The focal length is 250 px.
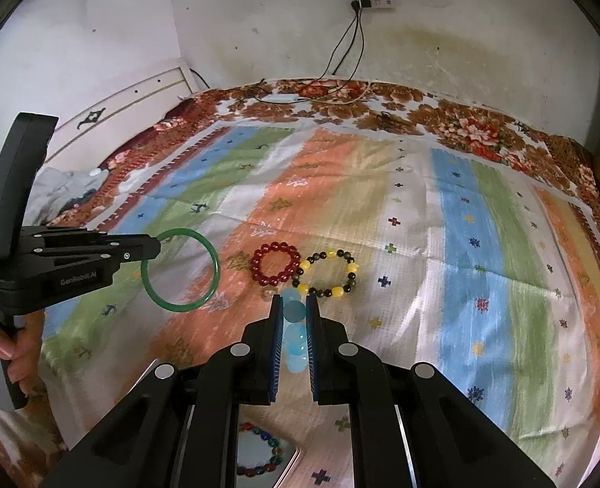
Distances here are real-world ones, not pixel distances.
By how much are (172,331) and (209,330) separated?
49 mm

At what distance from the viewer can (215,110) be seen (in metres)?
0.840

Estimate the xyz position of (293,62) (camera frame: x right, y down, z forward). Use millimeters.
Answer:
(-26, -769, 836)

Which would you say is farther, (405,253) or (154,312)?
(405,253)

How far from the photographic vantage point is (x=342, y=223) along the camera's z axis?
1.194 feet

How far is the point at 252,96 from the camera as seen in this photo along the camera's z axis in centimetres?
87.4

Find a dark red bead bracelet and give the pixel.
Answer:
(275, 263)

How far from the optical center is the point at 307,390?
0.676ft

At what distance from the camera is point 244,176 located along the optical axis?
1.586ft

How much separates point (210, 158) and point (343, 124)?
0.390 m

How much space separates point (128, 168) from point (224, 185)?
0.406 metres

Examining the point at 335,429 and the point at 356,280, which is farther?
the point at 356,280

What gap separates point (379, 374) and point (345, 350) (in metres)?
0.015

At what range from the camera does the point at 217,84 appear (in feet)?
3.316

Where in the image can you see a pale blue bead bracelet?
(295, 335)

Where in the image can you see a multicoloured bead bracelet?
(259, 449)

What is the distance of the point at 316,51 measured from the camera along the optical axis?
0.770m

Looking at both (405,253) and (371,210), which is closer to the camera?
(405,253)

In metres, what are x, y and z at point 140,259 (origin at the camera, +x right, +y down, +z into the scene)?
(-0.124, 0.012, 0.162)

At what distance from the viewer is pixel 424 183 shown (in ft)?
1.393
